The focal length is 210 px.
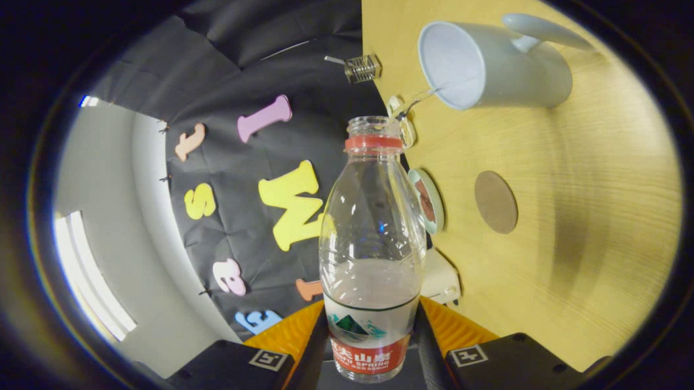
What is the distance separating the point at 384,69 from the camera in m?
0.519

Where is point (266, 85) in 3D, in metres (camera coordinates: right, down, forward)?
(-0.409, -0.627, 0.876)

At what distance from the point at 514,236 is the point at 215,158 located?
1.237 m

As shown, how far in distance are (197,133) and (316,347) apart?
1.358 meters

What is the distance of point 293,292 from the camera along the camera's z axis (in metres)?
0.919

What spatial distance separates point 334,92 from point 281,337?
3.096ft

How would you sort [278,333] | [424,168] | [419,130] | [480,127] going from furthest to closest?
[424,168] → [419,130] → [480,127] → [278,333]

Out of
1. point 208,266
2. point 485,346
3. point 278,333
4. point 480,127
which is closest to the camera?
point 485,346

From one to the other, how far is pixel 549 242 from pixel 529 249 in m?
0.051

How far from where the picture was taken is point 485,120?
0.232 m

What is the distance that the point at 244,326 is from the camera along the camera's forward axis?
1.016m

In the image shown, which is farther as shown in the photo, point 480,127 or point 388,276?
point 480,127

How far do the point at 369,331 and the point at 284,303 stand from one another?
1.062 meters

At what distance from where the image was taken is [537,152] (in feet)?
0.516

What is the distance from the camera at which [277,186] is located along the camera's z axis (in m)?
0.899

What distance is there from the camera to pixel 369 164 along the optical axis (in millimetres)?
106

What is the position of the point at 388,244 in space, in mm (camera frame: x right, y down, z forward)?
(19, 26, 97)

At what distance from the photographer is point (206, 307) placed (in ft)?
3.822

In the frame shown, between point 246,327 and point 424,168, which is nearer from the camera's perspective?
point 424,168

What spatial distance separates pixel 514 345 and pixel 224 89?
4.555 ft

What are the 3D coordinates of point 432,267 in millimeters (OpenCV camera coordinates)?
(222, 216, 500)

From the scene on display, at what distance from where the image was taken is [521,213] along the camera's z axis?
21.6cm

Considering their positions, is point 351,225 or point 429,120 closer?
point 351,225
